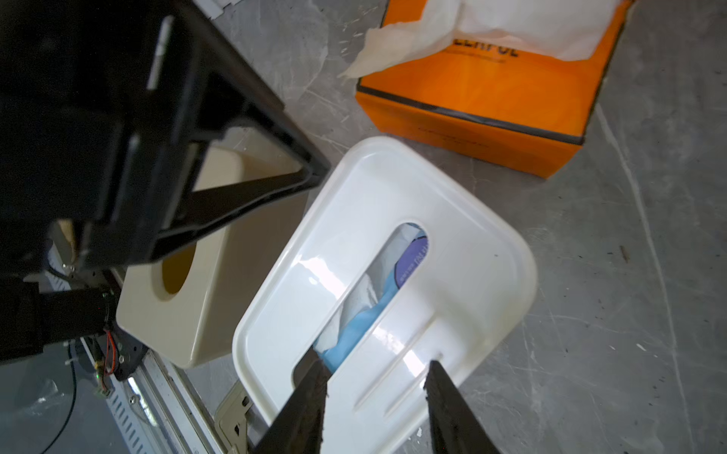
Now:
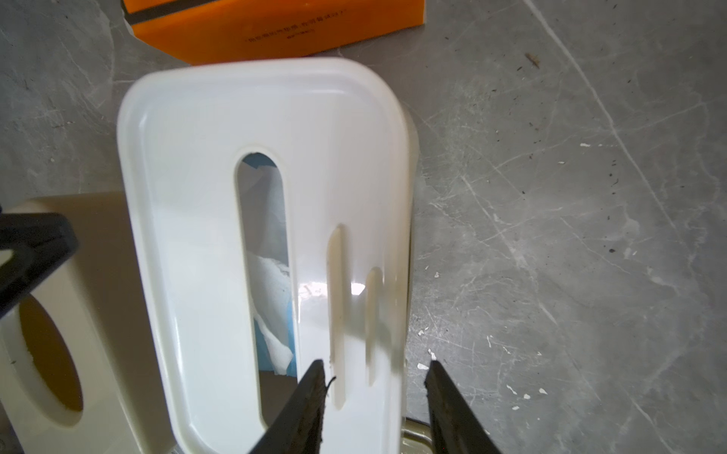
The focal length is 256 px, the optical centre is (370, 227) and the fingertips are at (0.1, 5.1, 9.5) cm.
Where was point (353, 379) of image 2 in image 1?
[376, 400]
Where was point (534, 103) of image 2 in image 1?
[610, 287]
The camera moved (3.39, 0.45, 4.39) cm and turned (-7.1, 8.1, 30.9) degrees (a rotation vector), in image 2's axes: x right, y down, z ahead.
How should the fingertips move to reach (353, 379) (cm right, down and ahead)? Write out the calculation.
Match in image 1: (376, 400)
Lens distortion: small, but non-square pixels can throw off triangulation
Depth ≈ 12.6 cm
Right of the camera ≈ -0.9 cm
Down from the camera ≈ 7.0 cm
From the fingertips = (right, down, depth) - fingertips = (-0.9, 7.0, 12.6) - (0.1, 5.1, 9.5) = (-1.0, 1.9, 3.1) cm
Between the fingers? no
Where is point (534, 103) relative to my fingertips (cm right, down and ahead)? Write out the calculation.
Match in image 1: (610, 287)
Lens distortion: small, but non-square pixels can throw off triangulation
Depth ≈ 17.8 cm
Right of the camera ≈ 11.4 cm
Down from the camera ≈ -8.0 cm
From the fingertips = (right, down, depth) - fingertips = (11.4, -8.0, 17.8) - (0.1, 5.1, 9.5) = (11.3, -13.1, 8.3) cm
Between the fingers? no
